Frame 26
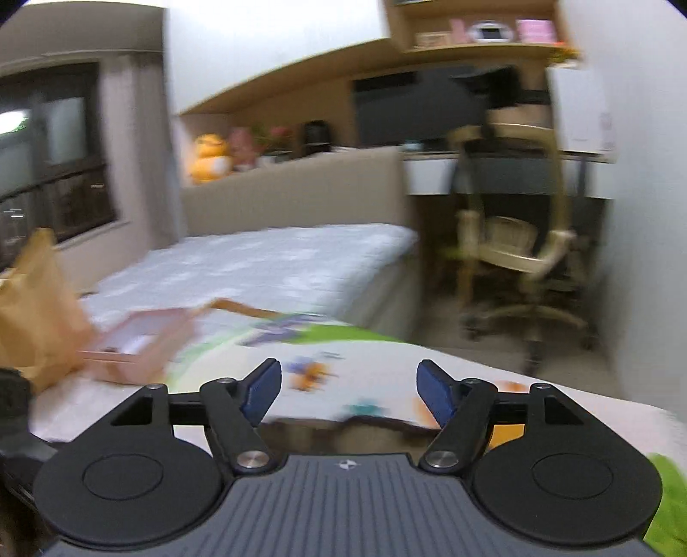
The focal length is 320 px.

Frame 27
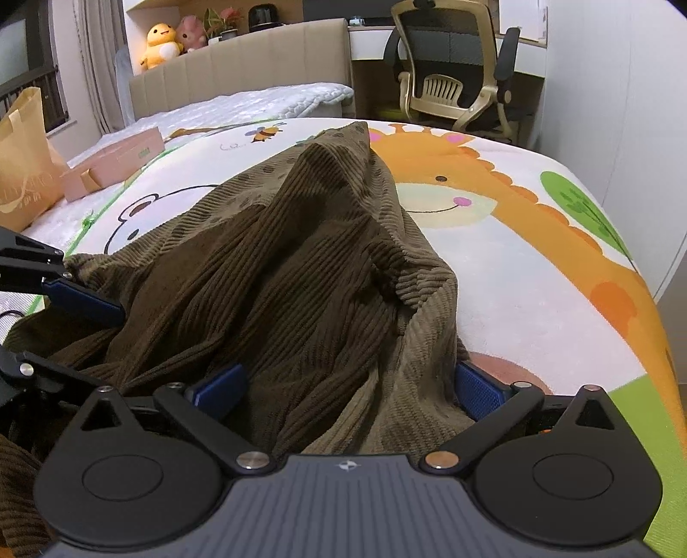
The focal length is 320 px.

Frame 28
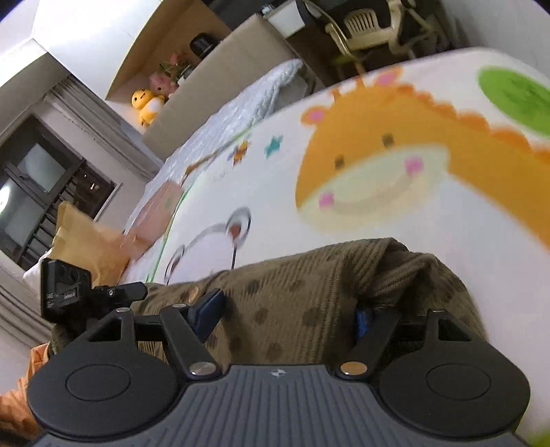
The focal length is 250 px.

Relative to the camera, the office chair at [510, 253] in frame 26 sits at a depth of one hundred four centimetres.
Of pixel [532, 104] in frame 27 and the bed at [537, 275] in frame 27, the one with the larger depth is pixel [532, 104] in frame 27.
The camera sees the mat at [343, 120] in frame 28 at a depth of thirty-two centimetres.
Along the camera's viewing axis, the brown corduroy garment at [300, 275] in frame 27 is fourteen centimetres out.
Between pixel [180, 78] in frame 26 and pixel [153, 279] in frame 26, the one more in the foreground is pixel [153, 279] in frame 26.
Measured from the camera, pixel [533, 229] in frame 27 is twenty-four centimetres away.
